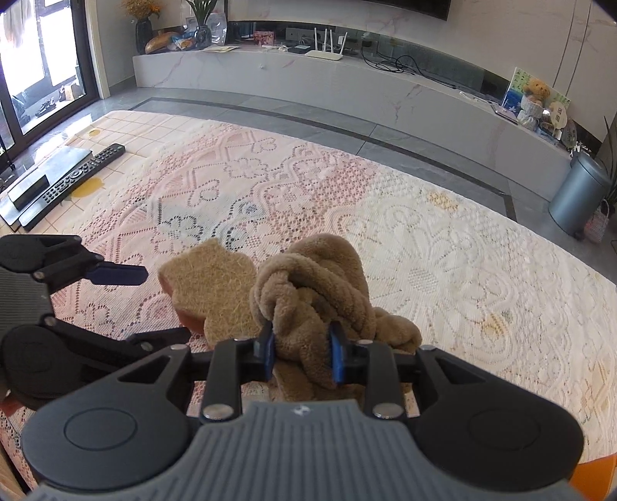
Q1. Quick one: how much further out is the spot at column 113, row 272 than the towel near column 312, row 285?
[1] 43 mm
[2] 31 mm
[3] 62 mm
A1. [1]

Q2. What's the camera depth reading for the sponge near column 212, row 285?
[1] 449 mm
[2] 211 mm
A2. [2]

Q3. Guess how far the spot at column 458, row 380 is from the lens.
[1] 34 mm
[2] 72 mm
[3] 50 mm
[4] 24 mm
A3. [2]

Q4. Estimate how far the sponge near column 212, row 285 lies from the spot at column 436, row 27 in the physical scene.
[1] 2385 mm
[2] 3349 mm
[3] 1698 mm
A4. [3]

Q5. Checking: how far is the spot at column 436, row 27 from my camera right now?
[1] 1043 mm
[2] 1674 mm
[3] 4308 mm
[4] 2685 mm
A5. [1]

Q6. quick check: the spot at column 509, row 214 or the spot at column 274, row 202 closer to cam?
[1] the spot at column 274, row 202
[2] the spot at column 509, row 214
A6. [1]

